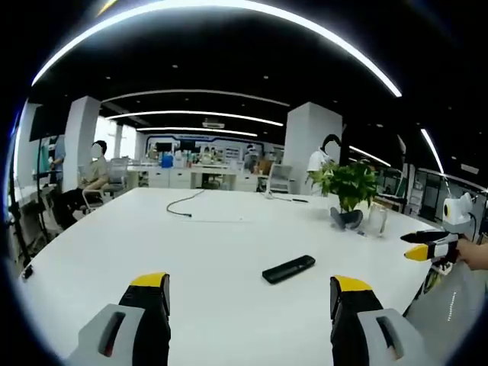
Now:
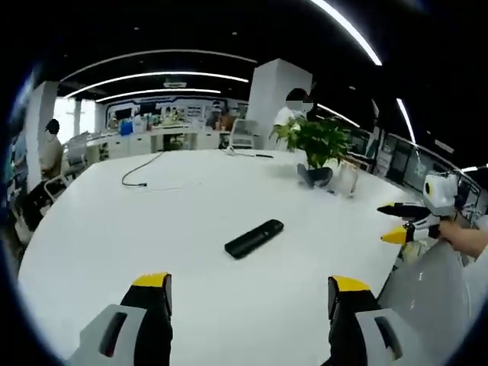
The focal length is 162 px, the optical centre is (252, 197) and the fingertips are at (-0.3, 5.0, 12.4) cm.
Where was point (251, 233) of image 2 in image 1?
[286, 265]
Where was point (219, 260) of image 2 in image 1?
[256, 284]
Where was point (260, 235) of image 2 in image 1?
[294, 267]
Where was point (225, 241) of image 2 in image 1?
[262, 269]
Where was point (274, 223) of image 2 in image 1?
[307, 258]
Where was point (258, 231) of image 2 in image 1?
[293, 264]
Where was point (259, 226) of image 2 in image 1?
[294, 260]
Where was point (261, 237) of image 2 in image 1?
[295, 269]
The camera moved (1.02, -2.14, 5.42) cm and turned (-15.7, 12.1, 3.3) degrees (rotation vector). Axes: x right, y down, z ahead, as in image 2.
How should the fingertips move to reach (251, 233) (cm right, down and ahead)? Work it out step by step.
Match in image 1: (286, 265)
Lens distortion: too large to triangulate
Depth by eye: about 33.1 cm
Right of the camera: about -0.3 cm
Down from the camera: about 7.6 cm
Offset = (right, down, depth) - fingertips = (-0.3, 7.6, 33.1) - (-0.3, 5.0, 12.4) = (0.0, 2.6, 20.7) cm
Is that point where the fingertips would close? no
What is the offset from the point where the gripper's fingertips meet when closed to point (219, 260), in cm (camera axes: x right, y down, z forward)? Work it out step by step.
Match in image 1: (256, 284)
Lens distortion: too large to triangulate
Depth by eye: about 26.8 cm
Right of the camera: about -6.0 cm
Down from the camera: about 11.2 cm
Offset = (right, down, depth) - fingertips = (-6.0, 11.2, 26.8) - (-0.3, 5.0, 12.4) = (-5.7, 6.2, 14.4) cm
Is that point where the fingertips would close? no
